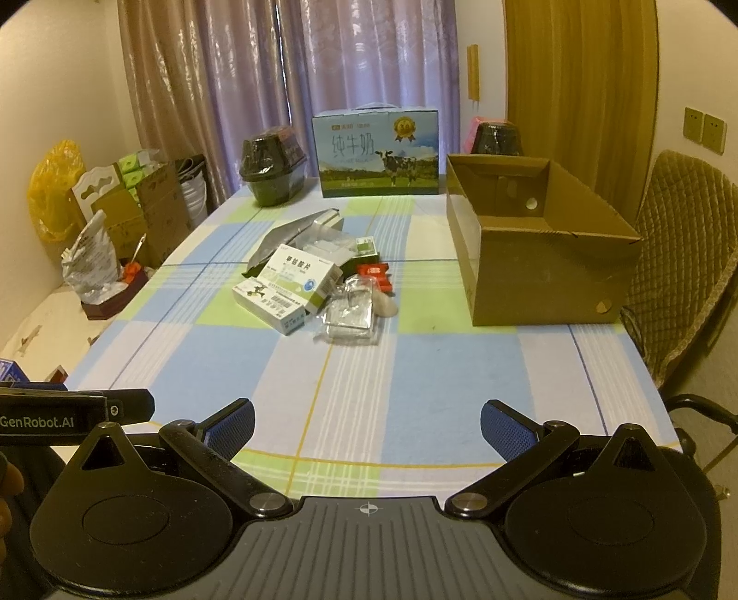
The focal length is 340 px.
**Question:** What's nearer the camera in this picture, the grey foil pouch seen at (287,237) or the milk carton case seen at (376,154)?
**Answer:** Of the grey foil pouch seen at (287,237) and the milk carton case seen at (376,154), the lower depth value goes to the grey foil pouch.

**Question:** Pick the farther one: the open cardboard box seen at (530,249) or the small green box seen at (366,245).
**Answer:** As for the open cardboard box seen at (530,249) and the small green box seen at (366,245), the farther away is the small green box.

**Question:** Could you estimate how far the red packet seen at (376,273) is from the camera?
**Answer:** Looking through the camera, the red packet seen at (376,273) is about 47.7 cm away.

**Question:** Check whether the distance from the camera to the surface at (117,300) exceeds 220 cm. Answer yes or no.
**Answer:** no

**Question:** Determine whether the surface at (231,415) or the surface at (572,438) is closer to the camera.
**Answer:** The nearer to the camera, of the surface at (231,415) and the surface at (572,438), is the surface at (572,438).

**Question:** What distance is the surface at (113,182) from the camera at?
**Answer:** The estimated depth of the surface at (113,182) from the camera is 122.0 cm.

**Question:** How much farther off is the surface at (221,361) than the surface at (241,541)?
**Answer:** The surface at (221,361) sits deeper in the scene than the surface at (241,541), by 34.8 cm.

**Question:** How far does the open cardboard box seen at (530,249) sit from the red packet seen at (376,273)?
**Answer:** The open cardboard box seen at (530,249) lies at a distance from the red packet seen at (376,273) of about 21.4 cm.

